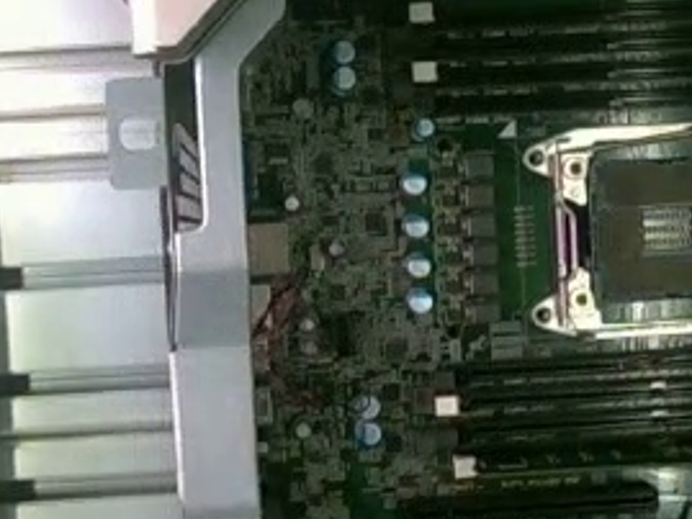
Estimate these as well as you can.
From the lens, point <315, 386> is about 357 mm away.
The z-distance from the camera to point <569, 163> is 361 mm.
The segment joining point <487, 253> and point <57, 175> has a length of 159 mm.
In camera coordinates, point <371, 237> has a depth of 360 mm.
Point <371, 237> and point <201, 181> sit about 143 mm from each other.
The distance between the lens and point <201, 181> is 223 mm.
